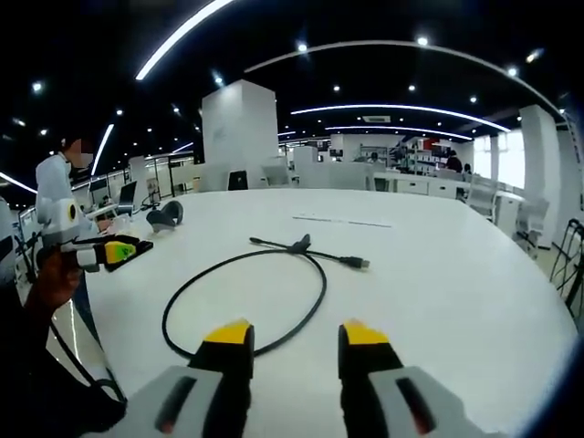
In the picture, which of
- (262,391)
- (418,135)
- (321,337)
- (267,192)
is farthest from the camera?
(418,135)

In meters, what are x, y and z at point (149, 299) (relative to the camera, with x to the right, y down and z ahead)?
(-0.235, 0.109, 0.232)

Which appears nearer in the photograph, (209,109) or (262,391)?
(262,391)

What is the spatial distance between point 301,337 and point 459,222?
629 mm

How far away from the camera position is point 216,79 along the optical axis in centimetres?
223.9

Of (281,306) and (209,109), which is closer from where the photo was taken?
(281,306)

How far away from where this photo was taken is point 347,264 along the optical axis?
0.314 m

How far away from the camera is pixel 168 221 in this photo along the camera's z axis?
543 millimetres

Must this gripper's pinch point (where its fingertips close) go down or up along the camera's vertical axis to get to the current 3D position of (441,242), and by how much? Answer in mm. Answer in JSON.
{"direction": "up", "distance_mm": 33}

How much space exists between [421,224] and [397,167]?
222.84 inches

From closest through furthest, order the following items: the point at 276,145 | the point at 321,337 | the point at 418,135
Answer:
the point at 321,337, the point at 276,145, the point at 418,135

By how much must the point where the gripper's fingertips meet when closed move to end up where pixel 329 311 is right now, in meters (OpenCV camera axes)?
(0.032, 0.040, 0.087)

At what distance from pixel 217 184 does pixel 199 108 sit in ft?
9.557

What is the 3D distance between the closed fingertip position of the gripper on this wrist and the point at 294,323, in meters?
0.088

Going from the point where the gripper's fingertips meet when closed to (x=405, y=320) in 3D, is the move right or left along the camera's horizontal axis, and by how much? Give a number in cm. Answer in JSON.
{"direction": "right", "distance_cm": 11.8}

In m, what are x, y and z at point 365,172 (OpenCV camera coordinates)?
(0.463, -0.387, 1.147)

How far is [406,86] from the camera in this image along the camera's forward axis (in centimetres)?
275.3

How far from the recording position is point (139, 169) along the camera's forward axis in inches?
173.69

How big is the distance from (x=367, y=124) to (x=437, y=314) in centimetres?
635.1

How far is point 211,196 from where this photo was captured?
4.259 feet

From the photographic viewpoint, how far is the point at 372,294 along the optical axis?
0.234 m

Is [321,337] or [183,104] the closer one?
[321,337]

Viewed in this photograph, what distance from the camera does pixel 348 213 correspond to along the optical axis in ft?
2.023

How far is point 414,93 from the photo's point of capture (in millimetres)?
2937

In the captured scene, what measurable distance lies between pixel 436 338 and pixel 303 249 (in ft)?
0.922

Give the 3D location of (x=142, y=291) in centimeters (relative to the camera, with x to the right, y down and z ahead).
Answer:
(-26.8, 10.5, 25.0)

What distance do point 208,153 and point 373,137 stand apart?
4821 mm
